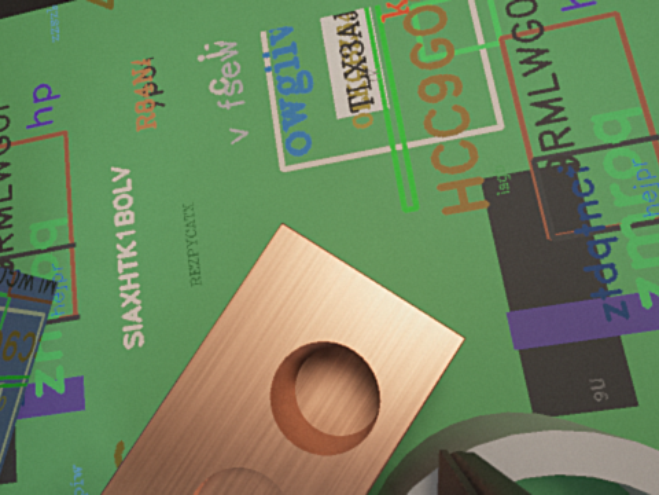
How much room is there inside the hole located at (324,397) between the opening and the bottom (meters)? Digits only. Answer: 0.037
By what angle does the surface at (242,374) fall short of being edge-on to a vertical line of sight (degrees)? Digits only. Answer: 90
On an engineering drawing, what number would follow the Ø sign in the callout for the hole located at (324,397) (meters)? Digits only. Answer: 0.026
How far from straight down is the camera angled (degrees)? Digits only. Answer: 13
